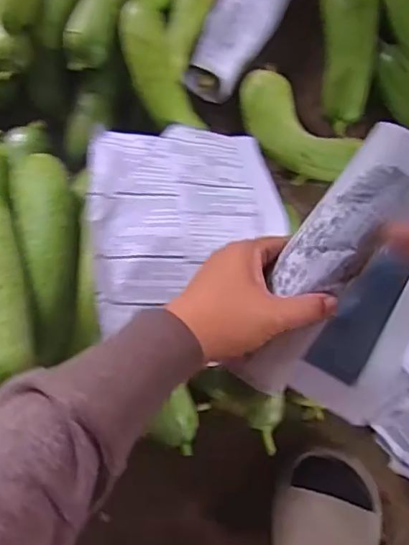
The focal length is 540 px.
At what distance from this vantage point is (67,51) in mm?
580

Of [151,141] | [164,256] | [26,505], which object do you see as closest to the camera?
[26,505]

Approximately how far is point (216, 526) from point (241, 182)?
0.377 meters

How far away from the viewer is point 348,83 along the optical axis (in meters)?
0.615

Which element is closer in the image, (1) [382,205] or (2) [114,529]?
(1) [382,205]

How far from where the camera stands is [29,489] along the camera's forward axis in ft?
0.843

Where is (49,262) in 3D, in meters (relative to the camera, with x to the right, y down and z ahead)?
(-0.135, -0.008, 0.464)

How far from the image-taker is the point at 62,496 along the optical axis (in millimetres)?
270

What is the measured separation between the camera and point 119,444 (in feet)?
0.976

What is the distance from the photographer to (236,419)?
0.613 metres

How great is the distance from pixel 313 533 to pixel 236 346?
1.032 ft

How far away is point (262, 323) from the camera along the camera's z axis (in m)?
0.343

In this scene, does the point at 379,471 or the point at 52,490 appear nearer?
the point at 52,490

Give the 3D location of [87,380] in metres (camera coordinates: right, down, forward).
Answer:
(-0.063, 0.058, 0.286)

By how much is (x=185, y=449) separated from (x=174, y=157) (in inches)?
11.79

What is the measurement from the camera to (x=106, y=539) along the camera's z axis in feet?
1.901

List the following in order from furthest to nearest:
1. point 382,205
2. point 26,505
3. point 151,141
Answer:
point 151,141
point 382,205
point 26,505

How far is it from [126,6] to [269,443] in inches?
18.77

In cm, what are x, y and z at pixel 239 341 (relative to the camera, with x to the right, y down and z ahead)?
(2.2, 4.3, 33.9)

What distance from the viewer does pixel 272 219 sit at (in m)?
0.542

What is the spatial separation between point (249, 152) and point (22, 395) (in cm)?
39.1

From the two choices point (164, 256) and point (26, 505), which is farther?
point (164, 256)

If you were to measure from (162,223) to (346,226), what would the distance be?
0.649 ft
